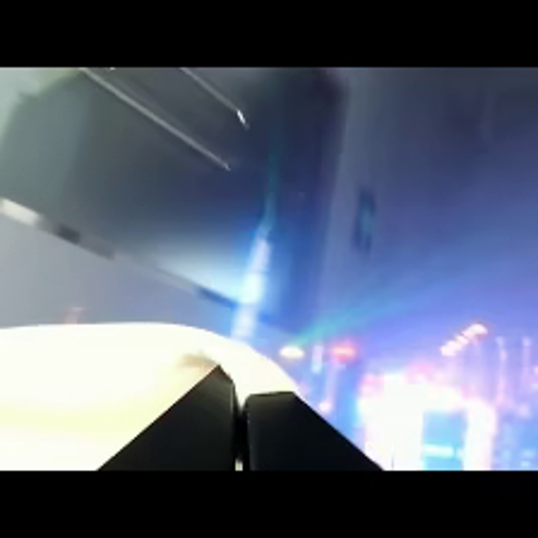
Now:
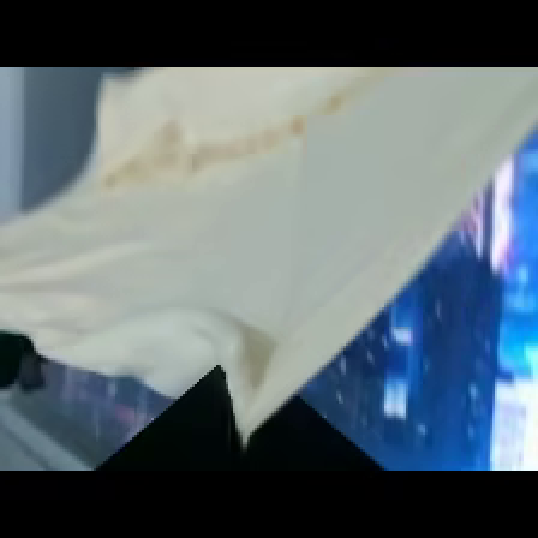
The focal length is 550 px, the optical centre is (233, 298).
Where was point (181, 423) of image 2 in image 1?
on the gripper
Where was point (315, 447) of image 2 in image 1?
on the gripper
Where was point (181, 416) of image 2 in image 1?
on the gripper
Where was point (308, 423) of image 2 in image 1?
on the gripper
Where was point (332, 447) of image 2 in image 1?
on the gripper
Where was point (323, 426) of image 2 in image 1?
on the gripper
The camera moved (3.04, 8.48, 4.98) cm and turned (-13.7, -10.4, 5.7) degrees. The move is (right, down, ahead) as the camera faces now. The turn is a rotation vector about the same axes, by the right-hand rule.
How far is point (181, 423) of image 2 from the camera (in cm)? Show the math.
Same point in image 1: it moves with the camera, so can't triangulate
Depth ≈ 16.5 cm
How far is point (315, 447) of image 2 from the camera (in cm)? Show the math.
Same point in image 1: it moves with the camera, so can't triangulate
Depth ≈ 15.0 cm
